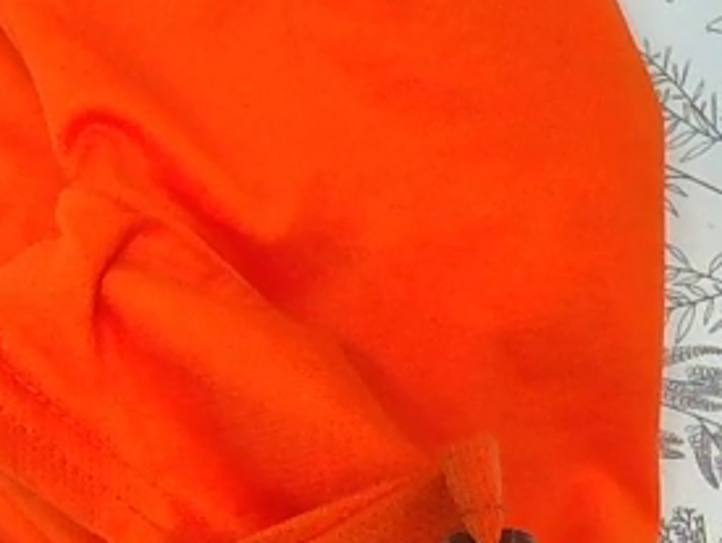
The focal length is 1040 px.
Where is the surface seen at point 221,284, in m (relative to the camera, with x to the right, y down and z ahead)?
(-0.029, 0.003, 0.231)

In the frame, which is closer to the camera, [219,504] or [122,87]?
[219,504]

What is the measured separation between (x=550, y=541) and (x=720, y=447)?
0.166 feet

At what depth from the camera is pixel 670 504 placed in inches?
9.93

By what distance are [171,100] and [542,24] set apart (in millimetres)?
86

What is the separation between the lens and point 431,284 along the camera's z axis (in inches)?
9.78

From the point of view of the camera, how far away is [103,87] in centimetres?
24.5

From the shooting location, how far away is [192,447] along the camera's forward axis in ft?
0.74

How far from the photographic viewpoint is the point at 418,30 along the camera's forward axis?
25.0 cm

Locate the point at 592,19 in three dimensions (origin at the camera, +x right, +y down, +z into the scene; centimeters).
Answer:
(5.4, -5.8, 24.6)

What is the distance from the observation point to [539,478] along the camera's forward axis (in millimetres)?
246

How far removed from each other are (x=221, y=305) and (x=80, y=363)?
0.04 meters

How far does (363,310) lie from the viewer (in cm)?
24.9

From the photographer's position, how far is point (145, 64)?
0.816ft

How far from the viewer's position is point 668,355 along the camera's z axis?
0.828 feet

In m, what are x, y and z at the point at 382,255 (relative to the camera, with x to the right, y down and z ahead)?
(0.005, -0.003, 0.249)

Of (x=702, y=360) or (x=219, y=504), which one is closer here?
(x=219, y=504)

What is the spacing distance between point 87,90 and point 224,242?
0.143 feet

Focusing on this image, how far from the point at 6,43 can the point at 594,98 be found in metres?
0.14

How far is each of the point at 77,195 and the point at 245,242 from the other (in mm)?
38
